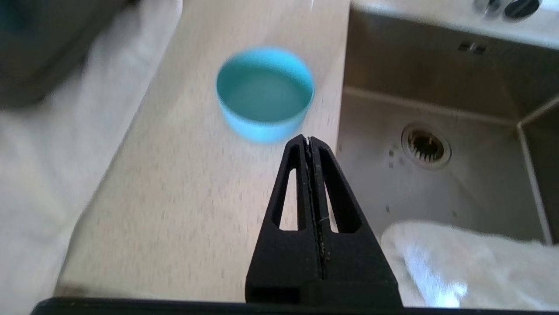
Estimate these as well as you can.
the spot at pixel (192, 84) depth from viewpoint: 373 mm.
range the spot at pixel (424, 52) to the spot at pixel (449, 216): 291 mm.
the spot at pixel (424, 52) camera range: 495 mm.
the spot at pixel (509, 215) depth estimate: 501 mm.
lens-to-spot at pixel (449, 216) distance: 490 mm.
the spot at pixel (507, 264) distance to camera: 263 mm.
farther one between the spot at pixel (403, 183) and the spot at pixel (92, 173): The spot at pixel (403, 183).
